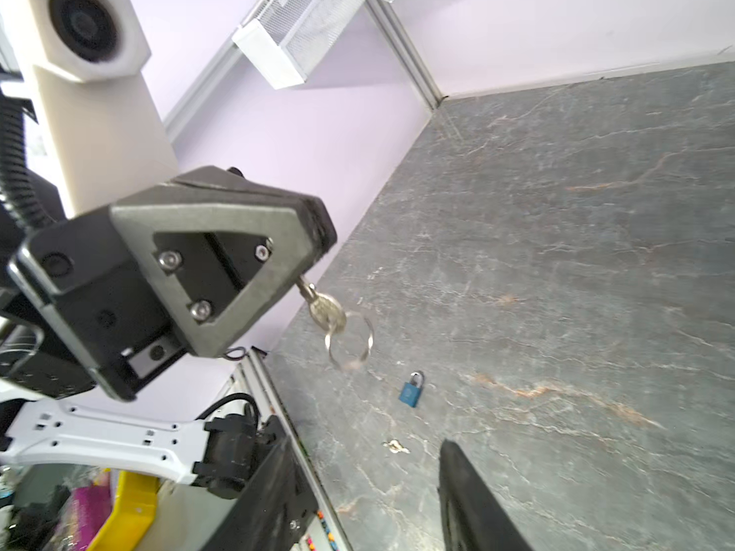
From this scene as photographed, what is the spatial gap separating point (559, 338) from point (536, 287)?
0.069 meters

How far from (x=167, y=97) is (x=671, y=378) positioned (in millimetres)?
772

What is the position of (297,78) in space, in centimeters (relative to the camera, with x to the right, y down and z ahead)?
(-11.2, -29.8, 53.3)

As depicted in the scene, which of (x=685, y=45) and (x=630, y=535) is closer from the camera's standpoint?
(x=630, y=535)

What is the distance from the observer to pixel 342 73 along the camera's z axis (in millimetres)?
719

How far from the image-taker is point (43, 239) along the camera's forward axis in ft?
0.356

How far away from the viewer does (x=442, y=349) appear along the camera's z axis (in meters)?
0.459

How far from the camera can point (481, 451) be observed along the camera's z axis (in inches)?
14.36

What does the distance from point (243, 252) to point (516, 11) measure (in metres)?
0.646

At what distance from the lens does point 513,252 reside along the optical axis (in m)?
0.461

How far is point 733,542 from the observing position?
23.3 centimetres

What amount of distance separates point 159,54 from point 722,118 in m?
0.790

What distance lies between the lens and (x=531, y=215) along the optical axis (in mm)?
471

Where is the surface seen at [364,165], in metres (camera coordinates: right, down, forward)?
(-0.008, -0.248, 0.799)

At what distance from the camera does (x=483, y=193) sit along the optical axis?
0.555m

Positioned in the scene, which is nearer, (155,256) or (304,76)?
(155,256)

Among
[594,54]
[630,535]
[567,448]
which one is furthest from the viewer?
[594,54]
